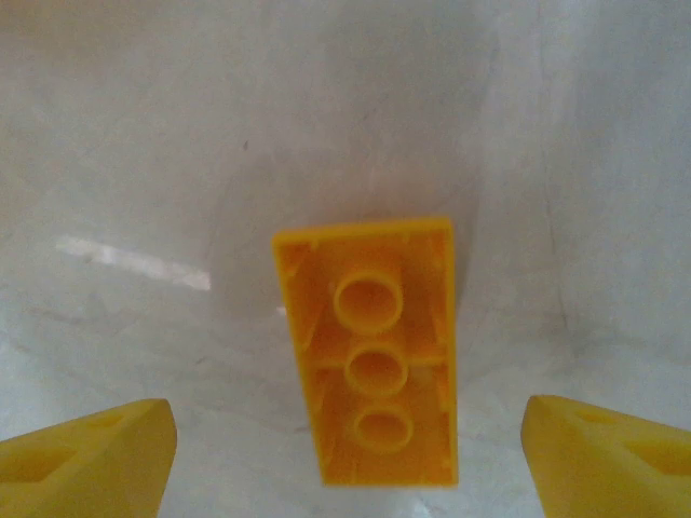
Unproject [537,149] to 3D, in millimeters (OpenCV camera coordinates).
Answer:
(40, -22, 85)

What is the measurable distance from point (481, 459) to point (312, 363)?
0.220 ft

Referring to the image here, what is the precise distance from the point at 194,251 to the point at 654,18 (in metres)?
0.104

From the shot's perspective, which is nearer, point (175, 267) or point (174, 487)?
point (175, 267)

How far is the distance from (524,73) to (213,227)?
7.3 cm

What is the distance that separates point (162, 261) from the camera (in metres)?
0.106

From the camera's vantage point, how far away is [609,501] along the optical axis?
6.5cm

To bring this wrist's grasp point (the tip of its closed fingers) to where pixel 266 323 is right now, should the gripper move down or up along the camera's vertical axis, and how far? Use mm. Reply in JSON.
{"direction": "up", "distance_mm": 19}

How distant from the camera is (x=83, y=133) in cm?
9.4

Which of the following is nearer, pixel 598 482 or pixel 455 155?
pixel 598 482

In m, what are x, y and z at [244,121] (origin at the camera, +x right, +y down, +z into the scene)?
(-0.020, -0.029, 0.089)

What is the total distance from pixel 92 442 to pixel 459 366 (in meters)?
0.082

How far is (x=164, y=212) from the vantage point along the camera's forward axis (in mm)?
100

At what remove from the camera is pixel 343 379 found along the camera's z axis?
9.5 centimetres

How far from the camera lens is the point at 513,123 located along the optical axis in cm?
8.3

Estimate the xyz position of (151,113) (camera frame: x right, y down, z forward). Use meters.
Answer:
(-0.041, -0.032, 0.091)

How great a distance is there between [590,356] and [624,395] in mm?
16

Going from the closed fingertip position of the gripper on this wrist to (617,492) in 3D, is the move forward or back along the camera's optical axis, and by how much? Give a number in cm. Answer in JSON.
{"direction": "back", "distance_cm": 3.0}

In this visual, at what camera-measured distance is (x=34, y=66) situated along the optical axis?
89 mm

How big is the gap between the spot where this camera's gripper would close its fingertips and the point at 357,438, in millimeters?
6

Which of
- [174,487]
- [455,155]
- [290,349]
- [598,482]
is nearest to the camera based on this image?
[598,482]

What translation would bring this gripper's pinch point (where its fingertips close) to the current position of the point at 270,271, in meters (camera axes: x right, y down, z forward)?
(-0.019, -0.032, 0.011)

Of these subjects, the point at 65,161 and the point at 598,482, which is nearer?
the point at 598,482

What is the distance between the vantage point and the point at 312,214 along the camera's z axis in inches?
3.78

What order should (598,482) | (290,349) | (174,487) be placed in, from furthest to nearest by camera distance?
(174,487)
(290,349)
(598,482)

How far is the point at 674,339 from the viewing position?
0.099m

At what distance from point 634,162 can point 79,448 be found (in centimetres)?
11.4
